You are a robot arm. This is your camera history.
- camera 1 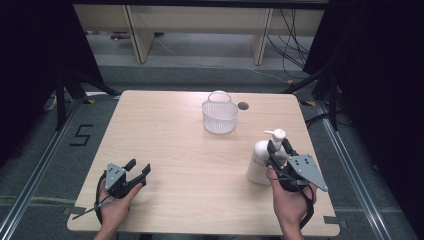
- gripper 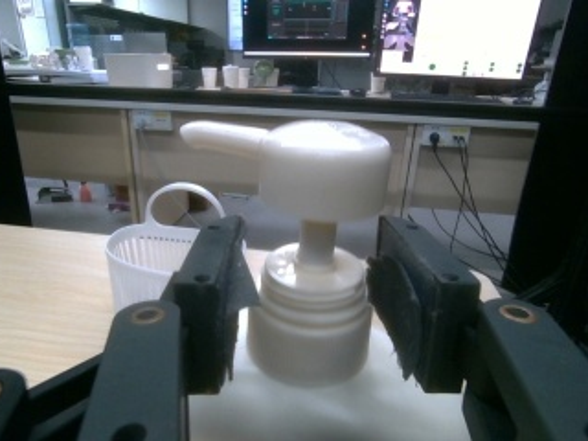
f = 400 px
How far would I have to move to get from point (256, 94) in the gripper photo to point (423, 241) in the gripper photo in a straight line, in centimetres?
112cm
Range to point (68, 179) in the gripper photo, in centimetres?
184cm
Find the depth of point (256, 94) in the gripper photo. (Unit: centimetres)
114cm
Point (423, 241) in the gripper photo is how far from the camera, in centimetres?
9cm
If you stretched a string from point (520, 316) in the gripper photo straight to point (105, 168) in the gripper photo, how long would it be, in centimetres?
198cm
